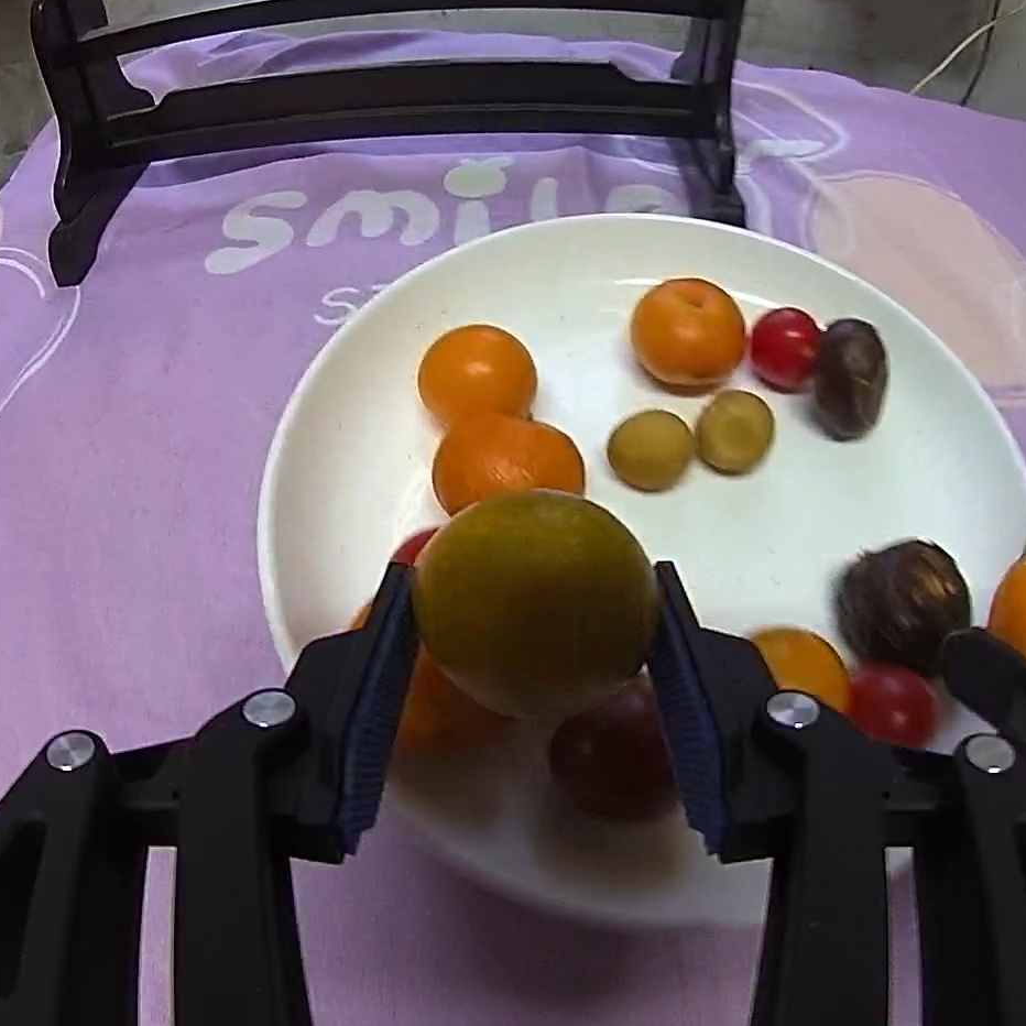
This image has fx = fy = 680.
Which is at a greater distance from the camera, the white plate at pixel (978, 462) or the greenish-yellow orange at pixel (534, 617)? Tell me briefly.
Answer: The white plate sits farther back.
What gripper opening do I need for the greenish-yellow orange at pixel (534, 617)? Measure in inches. Tell me briefly.
Answer: Probably around 1.5 inches.
